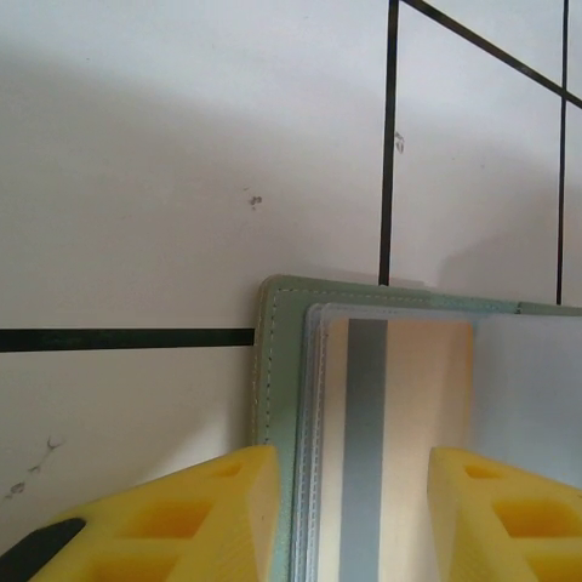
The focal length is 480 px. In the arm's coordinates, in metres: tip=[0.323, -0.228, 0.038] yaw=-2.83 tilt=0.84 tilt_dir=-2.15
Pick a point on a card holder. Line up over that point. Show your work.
Card holder: pixel (274, 363)
Going straight down, the gripper lands at: (292, 444)
Offset right in the picture ≈ -0.003 m
Offset up in the picture ≈ 0.019 m
Picture right, in the arm's axes = (cos(yaw), sin(yaw)) = (cos(-2.83), sin(-2.83)) = (-0.952, -0.307)
Picture up, in the arm's axes = (-sin(yaw), cos(yaw)) = (0.307, -0.952)
Move = offset right · picture right + offset up · picture up = -0.003 · (-0.952, -0.307) + 0.019 · (0.307, -0.952) = (0.009, -0.017) m
Target = tip + move = (0.323, -0.228) + (0.009, -0.017) = (0.332, -0.245) m
Length of the move = √(0.009² + (-0.017)²) = 0.019 m
Already lined up (within 0.02 m)? 0.019 < 0.02, so yes
